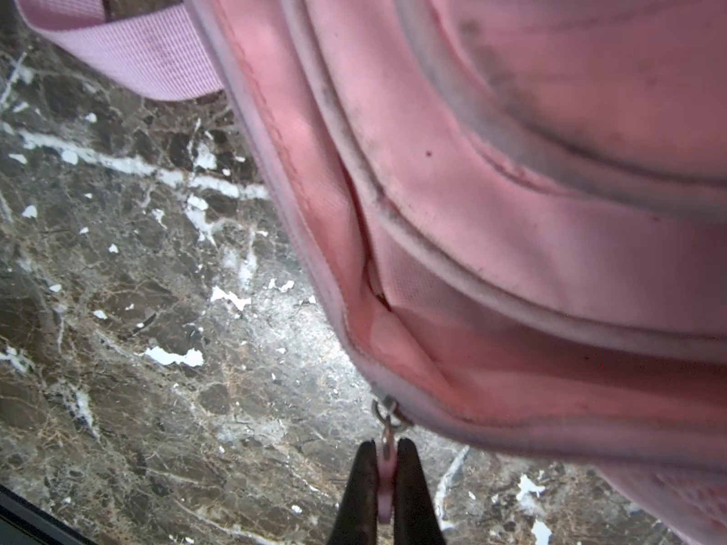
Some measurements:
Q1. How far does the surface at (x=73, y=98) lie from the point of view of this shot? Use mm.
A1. The surface at (x=73, y=98) sits about 144 mm away.

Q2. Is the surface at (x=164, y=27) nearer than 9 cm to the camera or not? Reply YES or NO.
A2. NO

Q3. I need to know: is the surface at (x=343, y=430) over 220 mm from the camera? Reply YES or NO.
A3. NO

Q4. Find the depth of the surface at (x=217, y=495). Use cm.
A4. 16.8 cm.

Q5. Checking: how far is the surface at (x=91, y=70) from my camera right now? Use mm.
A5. Depth: 141 mm.

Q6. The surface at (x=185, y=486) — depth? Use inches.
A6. Somewhere near 6.7 in.

